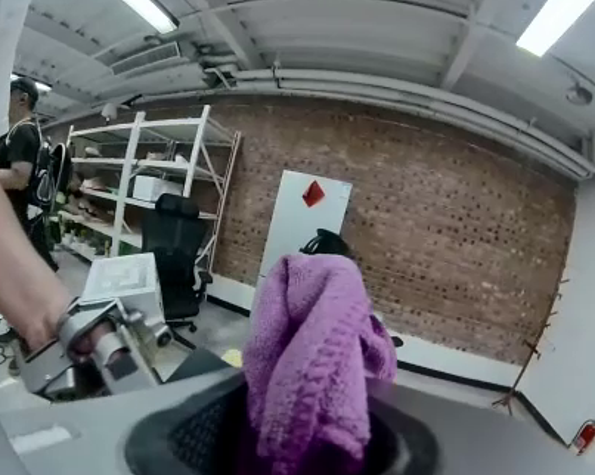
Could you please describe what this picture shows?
A purple cloth is in the foreground of a room with a brick wall, white metal shelves, a black office chair and a person standing at the left.
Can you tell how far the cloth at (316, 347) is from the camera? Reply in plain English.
Along the camera's viewing axis, the cloth at (316, 347) is 0.07 meters out.
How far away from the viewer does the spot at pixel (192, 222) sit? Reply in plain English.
The z-distance from the camera to the spot at pixel (192, 222) is 1.62 meters.
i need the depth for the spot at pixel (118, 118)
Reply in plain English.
The spot at pixel (118, 118) sits 2.67 meters from the camera.
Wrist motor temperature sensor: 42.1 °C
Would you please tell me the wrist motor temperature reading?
The wrist motor temperature reading is 42.1 °C.
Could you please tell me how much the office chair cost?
I'm sorry, but I can't tell the chair's price from a photo.
